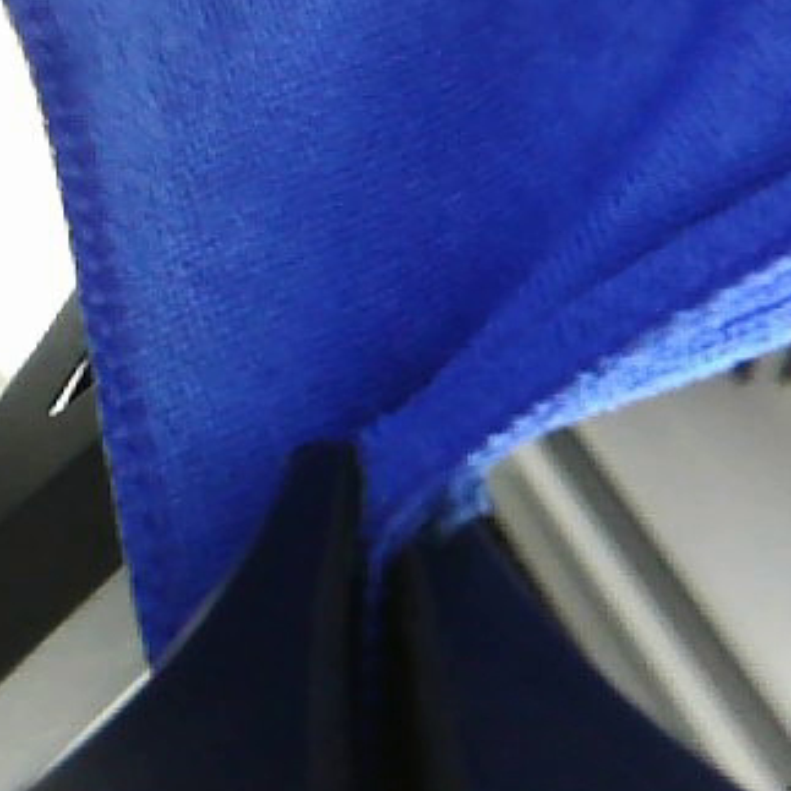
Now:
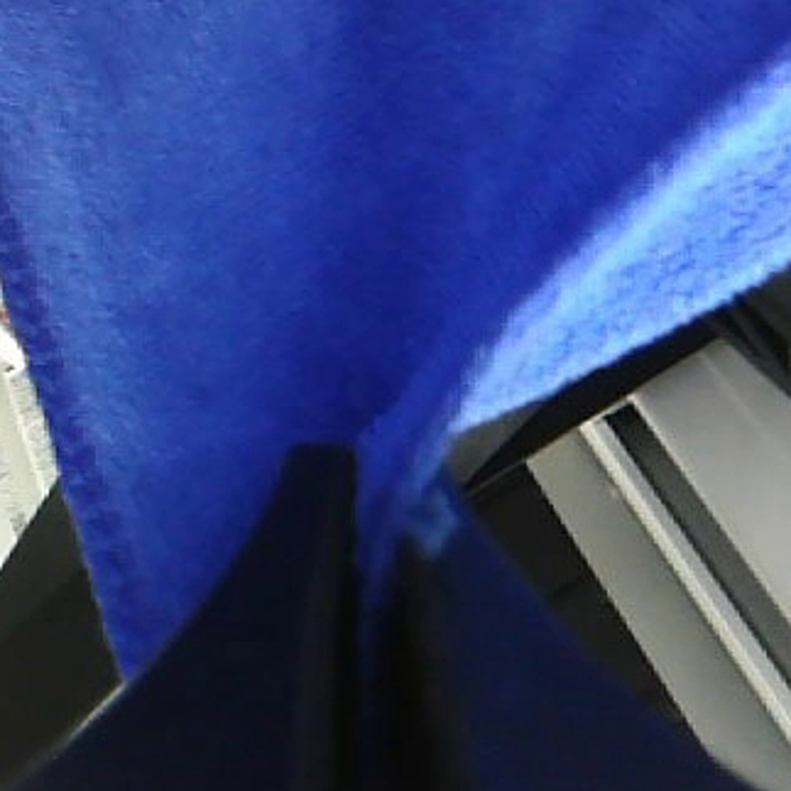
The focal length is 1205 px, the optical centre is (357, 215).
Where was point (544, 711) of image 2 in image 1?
on the gripper
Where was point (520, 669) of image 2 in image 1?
on the gripper
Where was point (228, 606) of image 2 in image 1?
on the gripper
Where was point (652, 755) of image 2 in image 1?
on the gripper
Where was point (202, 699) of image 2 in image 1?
on the gripper
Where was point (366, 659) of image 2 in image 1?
on the gripper
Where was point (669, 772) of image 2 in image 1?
on the gripper
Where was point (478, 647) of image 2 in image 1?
on the gripper
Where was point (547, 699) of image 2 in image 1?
on the gripper
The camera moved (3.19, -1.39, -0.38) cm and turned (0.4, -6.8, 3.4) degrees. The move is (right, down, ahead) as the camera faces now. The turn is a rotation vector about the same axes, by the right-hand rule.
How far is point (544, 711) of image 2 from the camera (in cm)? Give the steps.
Match in image 1: it moves with the camera, so can't triangulate
Depth ≈ 7.3 cm
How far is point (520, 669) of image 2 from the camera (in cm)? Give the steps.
Match in image 1: it moves with the camera, so can't triangulate
Depth ≈ 7.8 cm
